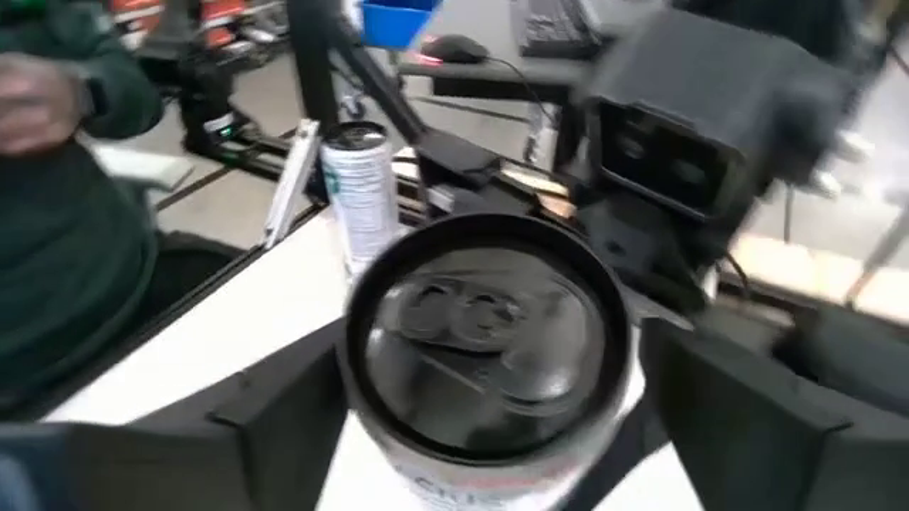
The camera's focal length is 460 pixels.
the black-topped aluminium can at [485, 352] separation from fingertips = 0.6 inches
